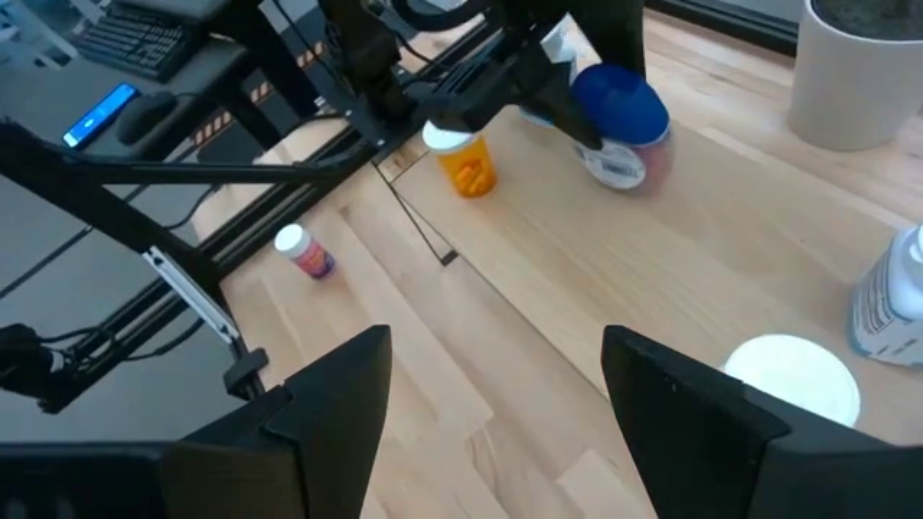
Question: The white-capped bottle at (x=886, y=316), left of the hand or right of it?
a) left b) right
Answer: b

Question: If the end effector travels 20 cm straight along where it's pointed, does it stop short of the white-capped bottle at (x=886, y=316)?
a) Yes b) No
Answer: b

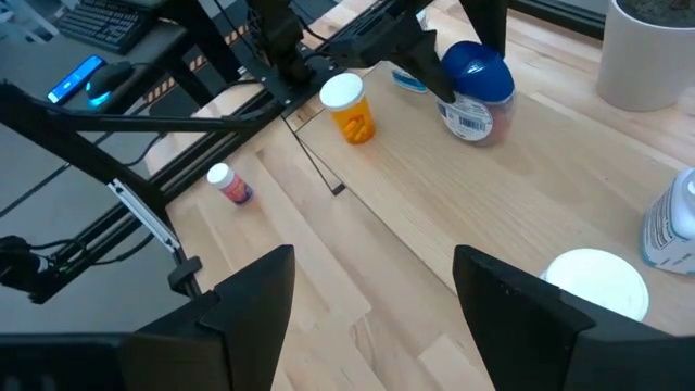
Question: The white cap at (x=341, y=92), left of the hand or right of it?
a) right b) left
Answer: b

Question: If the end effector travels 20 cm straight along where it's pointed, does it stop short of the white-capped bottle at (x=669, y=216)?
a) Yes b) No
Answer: b

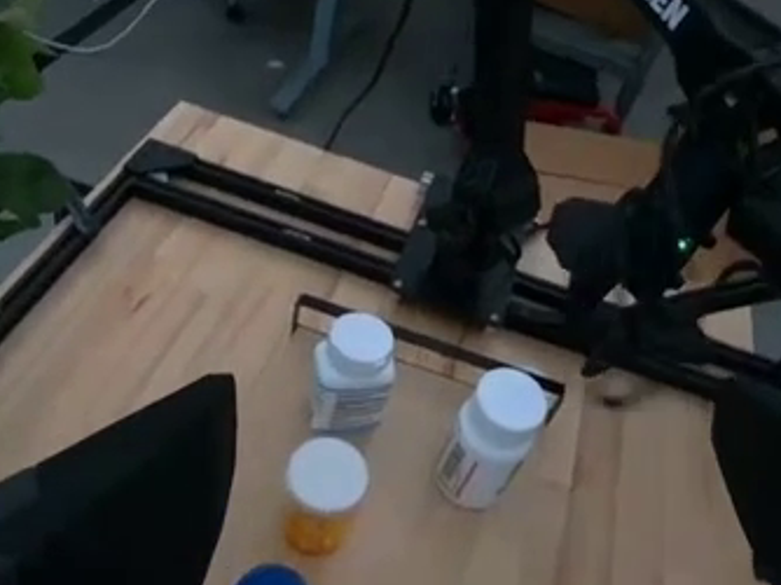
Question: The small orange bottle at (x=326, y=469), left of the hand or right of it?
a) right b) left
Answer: b

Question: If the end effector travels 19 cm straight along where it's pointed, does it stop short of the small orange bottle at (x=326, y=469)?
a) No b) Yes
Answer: b

